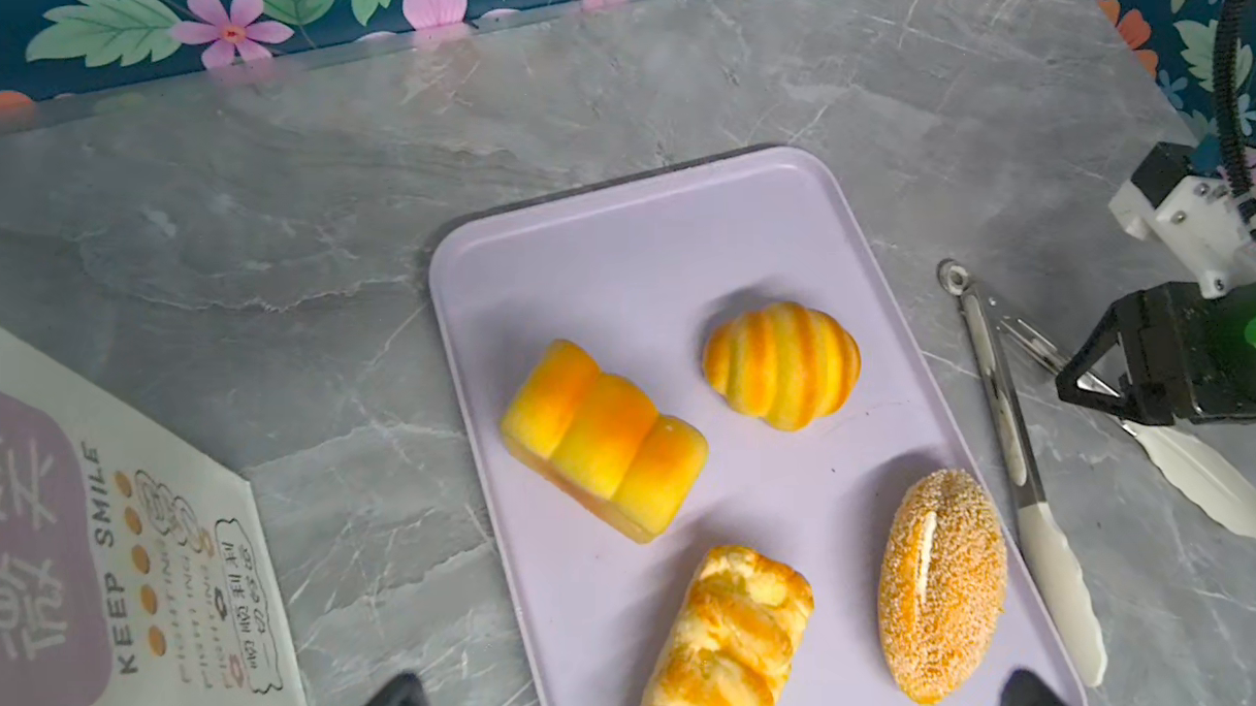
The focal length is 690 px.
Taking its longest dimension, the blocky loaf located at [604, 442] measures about nine centimetres.
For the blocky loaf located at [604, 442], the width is six centimetres.
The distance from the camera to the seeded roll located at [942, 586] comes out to thirty-five centimetres.
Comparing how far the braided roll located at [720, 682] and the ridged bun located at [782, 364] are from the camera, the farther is the ridged bun.
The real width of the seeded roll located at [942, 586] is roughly six centimetres.
